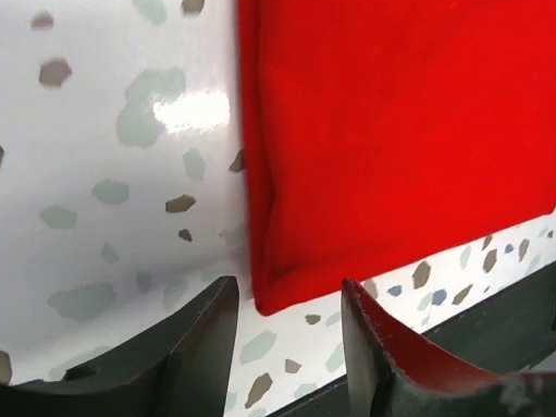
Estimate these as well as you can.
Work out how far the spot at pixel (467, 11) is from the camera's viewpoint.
173 millimetres.
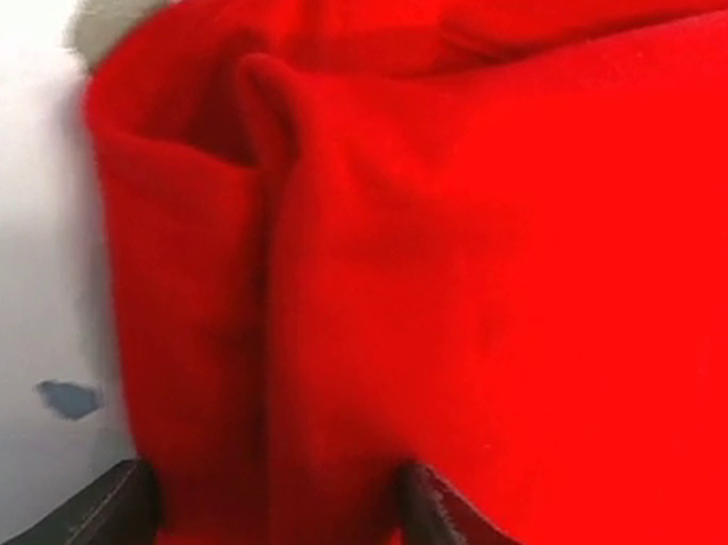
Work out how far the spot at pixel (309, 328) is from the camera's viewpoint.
122 millimetres.
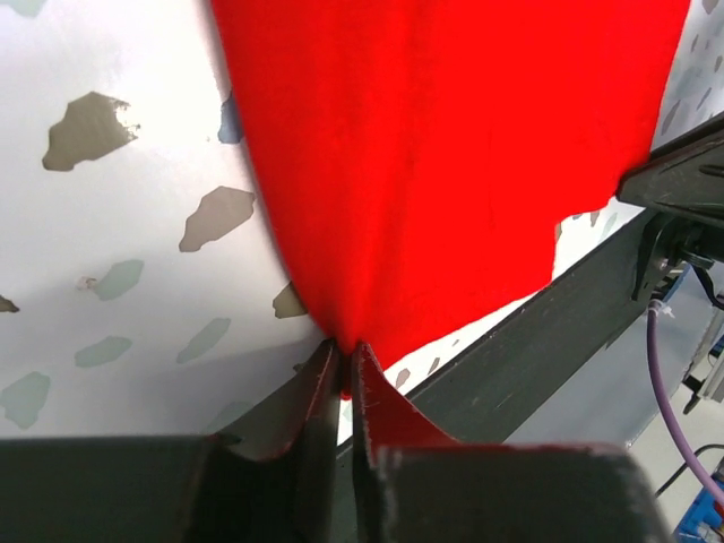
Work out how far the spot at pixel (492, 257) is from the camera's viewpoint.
183 millimetres.
